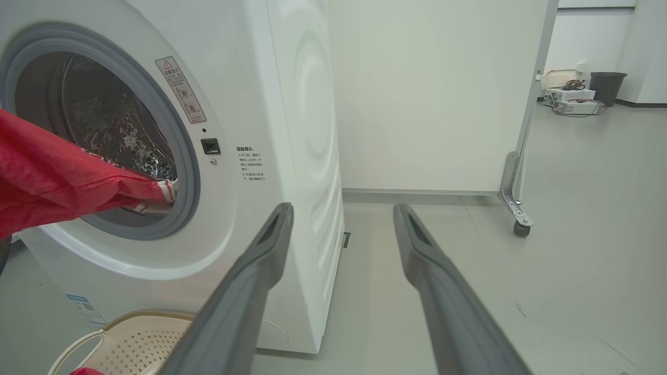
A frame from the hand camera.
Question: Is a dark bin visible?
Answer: Yep.

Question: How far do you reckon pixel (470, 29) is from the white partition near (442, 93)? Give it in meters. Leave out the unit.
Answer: 0.180

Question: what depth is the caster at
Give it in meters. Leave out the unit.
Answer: 0.806

